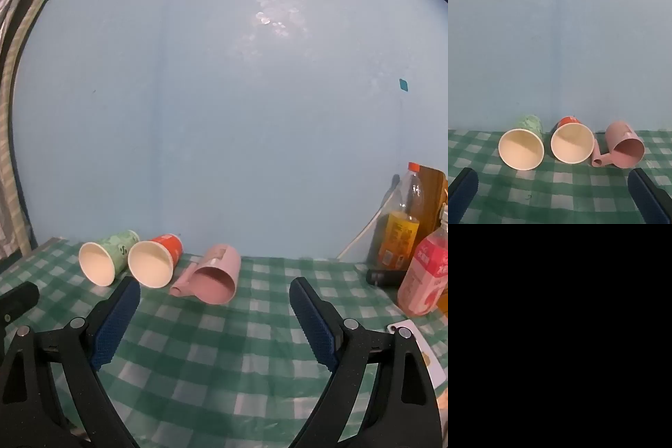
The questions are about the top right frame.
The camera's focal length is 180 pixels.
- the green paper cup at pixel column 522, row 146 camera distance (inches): 15.1
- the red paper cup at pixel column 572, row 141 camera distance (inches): 15.9
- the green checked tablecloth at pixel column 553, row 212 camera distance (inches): 9.8
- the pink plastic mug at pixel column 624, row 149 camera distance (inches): 14.7
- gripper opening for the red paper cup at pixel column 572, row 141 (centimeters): 8.8
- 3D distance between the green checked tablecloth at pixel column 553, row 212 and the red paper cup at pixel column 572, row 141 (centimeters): 18.4
